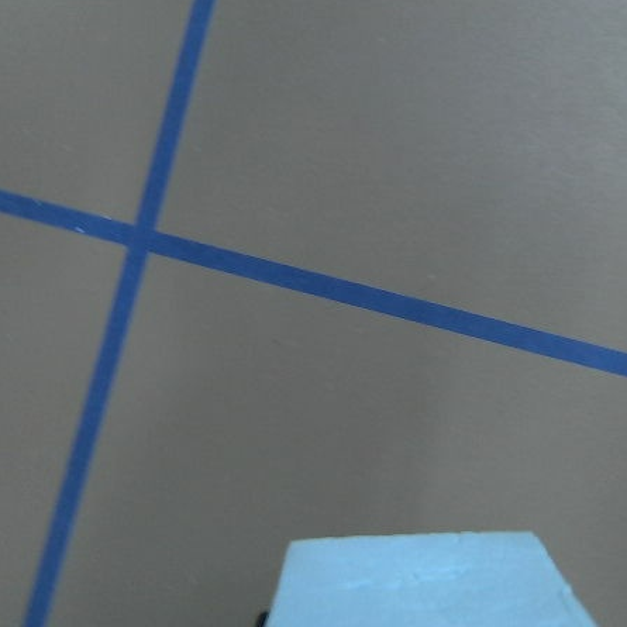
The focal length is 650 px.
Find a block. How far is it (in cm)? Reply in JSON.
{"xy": [430, 578], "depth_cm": 13.9}
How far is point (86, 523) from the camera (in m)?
0.295
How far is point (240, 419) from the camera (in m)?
0.294
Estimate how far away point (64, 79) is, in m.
0.309
